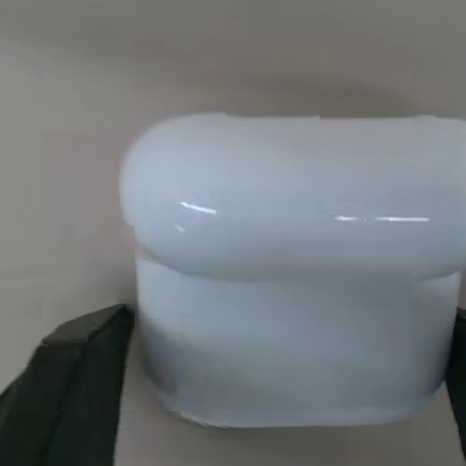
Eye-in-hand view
For the white case, the width is 0.05 meters.
The white case lies at roughly 0.08 meters from the camera.
